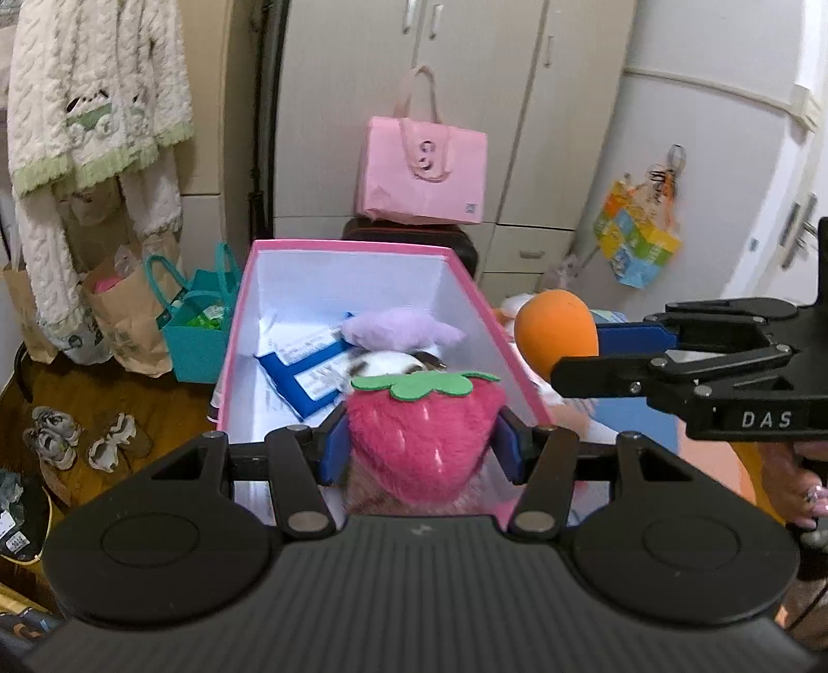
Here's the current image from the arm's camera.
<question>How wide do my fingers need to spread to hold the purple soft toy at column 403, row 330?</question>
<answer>39 mm.</answer>
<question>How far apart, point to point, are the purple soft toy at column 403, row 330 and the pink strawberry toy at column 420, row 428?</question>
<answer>202 mm.</answer>
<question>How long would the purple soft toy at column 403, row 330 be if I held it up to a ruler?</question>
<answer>114 mm.</answer>
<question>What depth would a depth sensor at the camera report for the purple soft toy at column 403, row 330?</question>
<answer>327 mm.</answer>
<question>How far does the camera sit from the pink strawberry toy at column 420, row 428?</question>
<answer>128 mm.</answer>
